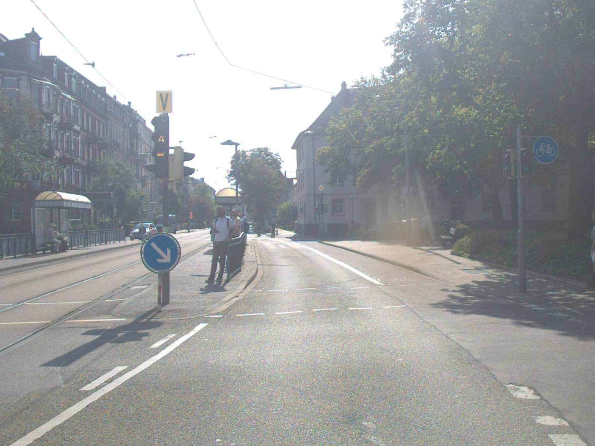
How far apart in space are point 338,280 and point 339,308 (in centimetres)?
592

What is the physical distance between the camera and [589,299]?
11.9m

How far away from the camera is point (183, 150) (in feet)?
38.2

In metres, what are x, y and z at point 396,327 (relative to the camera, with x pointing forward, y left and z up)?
(9.22, -1.45, -1.46)

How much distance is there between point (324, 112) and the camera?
228 feet

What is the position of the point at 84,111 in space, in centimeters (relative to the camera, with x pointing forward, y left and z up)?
(7991, 2644, 1319)

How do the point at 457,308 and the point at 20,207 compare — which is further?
the point at 20,207

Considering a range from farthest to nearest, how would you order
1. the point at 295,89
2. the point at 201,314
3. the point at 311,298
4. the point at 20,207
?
the point at 20,207
the point at 295,89
the point at 311,298
the point at 201,314

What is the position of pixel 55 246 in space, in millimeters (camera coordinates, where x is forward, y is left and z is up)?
(33000, 12344, -1134)

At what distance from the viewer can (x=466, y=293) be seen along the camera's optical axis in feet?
45.5

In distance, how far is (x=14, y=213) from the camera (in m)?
61.8

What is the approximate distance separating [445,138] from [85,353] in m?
15.6

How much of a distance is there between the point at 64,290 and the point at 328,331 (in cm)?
879

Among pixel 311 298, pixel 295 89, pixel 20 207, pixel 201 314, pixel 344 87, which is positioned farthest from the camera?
pixel 344 87

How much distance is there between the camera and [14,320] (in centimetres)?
1058

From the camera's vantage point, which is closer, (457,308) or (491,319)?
(491,319)

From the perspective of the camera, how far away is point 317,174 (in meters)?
67.1

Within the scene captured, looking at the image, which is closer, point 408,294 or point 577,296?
point 577,296

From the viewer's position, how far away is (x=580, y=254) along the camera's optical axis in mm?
15978

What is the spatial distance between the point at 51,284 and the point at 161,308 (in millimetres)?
6897

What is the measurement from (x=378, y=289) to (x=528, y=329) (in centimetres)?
606

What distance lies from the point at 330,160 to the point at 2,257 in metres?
37.2

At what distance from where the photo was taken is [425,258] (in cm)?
2313
